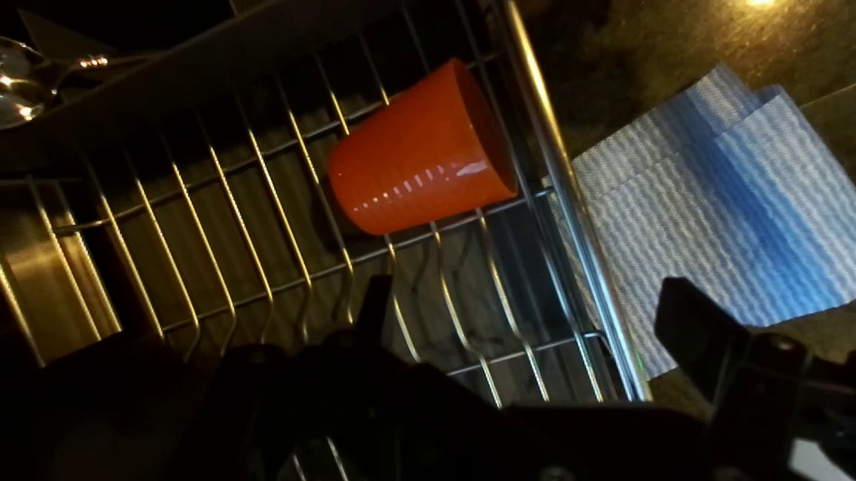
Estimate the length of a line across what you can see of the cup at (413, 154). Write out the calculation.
True size ≈ 6.4 cm
Edges: (388, 105), (446, 217)
Size in pixels = √((446 - 388)² + (217 - 105)²) = 126 px
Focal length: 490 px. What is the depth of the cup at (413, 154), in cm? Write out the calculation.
Depth = focal length × true size / size in pixels = 490 × 6.4 / 126 = 24.9 cm
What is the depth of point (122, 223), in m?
0.339
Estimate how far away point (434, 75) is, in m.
0.236
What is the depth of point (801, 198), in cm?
28.5
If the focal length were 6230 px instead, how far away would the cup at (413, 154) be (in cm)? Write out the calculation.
Depth = focal length × true size / size in pixels = 6230 × 6.4 / 126 = 316.4 cm
